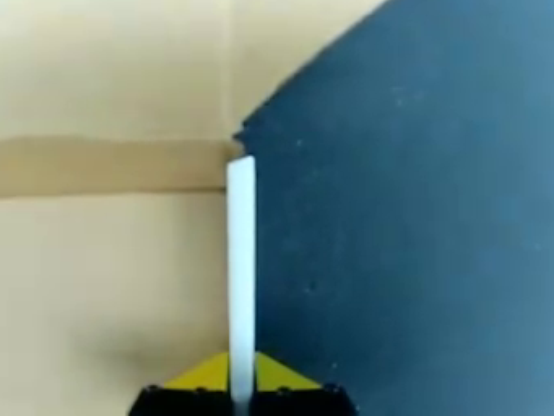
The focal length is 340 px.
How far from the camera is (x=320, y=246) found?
4.41 inches

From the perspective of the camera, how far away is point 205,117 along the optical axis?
0.111 meters

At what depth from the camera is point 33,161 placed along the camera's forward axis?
0.101 m

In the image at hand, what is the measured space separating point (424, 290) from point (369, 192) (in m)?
0.042

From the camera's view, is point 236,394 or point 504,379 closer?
point 236,394

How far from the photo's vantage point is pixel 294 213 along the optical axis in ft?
0.366

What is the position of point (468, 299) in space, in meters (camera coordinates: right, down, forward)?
(0.078, 0.036, 0.119)

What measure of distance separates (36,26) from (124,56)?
0.167 feet

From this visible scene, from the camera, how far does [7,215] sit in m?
0.097

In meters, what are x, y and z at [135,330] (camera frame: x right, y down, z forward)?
(-0.046, 0.041, 0.101)

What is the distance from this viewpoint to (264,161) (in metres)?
0.111

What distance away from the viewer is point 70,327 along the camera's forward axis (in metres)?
0.098

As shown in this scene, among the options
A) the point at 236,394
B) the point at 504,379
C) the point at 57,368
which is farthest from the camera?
the point at 504,379

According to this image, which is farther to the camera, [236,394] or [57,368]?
[57,368]

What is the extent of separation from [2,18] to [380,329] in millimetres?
211

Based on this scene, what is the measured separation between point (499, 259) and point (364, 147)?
77 mm

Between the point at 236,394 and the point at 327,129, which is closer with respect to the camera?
the point at 236,394

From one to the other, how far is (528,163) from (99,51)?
191 mm

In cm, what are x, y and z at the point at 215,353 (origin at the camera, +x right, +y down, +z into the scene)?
(-2.0, 4.8, 10.4)

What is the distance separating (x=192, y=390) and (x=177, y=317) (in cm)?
3.8

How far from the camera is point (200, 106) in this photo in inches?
4.36

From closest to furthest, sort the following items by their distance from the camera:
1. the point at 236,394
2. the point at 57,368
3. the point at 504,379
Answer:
the point at 236,394
the point at 57,368
the point at 504,379

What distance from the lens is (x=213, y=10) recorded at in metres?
0.114
